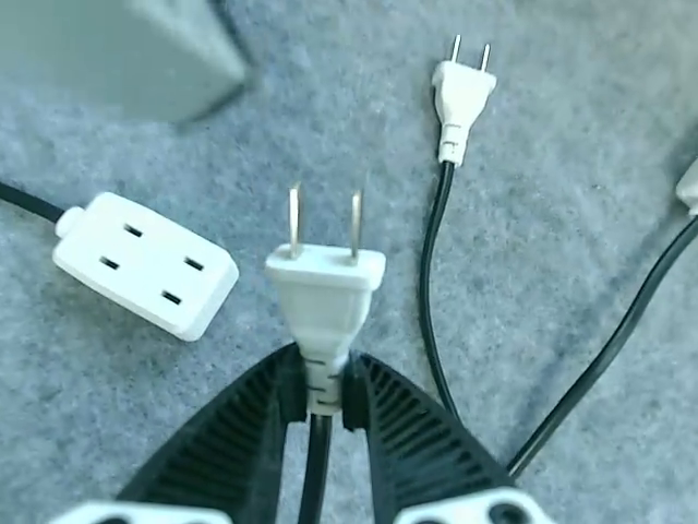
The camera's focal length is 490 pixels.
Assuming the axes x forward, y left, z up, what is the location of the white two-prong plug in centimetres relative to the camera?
(9.7, 0.7, -0.3)
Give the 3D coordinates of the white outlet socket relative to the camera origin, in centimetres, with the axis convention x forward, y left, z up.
(14.8, 6.5, -0.5)
